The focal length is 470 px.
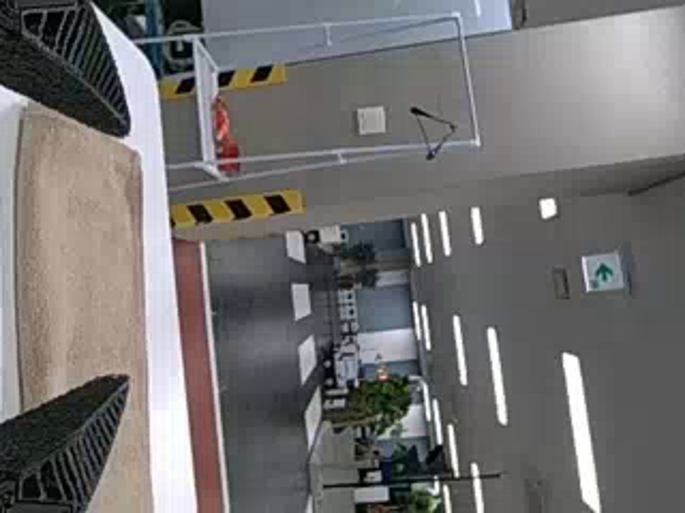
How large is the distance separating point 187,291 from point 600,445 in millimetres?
3312

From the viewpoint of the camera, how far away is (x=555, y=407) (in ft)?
14.775

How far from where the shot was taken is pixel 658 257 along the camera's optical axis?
269.4 centimetres

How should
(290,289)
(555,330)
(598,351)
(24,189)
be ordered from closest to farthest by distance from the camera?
(24,189) < (598,351) < (555,330) < (290,289)

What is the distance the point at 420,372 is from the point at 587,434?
13.257 ft

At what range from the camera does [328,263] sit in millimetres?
7919

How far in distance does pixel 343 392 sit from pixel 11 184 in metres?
7.809

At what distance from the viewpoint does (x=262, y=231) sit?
2.755 m

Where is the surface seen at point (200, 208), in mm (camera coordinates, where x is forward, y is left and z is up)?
(2172, 681, 230)

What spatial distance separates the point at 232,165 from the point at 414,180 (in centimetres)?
81.5

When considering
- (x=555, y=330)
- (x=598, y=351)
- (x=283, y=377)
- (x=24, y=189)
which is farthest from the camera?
(x=283, y=377)

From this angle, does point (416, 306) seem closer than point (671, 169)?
No

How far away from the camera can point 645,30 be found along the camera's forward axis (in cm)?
211.5

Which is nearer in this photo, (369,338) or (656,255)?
(656,255)

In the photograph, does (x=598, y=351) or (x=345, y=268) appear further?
(x=345, y=268)

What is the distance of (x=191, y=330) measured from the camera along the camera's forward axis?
8.953ft

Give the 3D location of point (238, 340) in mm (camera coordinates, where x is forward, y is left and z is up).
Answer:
(3674, 837, -677)

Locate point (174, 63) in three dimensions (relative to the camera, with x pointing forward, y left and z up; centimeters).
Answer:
(223.7, 83.5, 96.1)

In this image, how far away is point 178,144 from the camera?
2.158m

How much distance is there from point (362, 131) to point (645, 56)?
50.30 inches

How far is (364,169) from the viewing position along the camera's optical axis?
213.7 cm

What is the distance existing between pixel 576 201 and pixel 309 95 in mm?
2378

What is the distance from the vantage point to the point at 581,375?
12.642ft
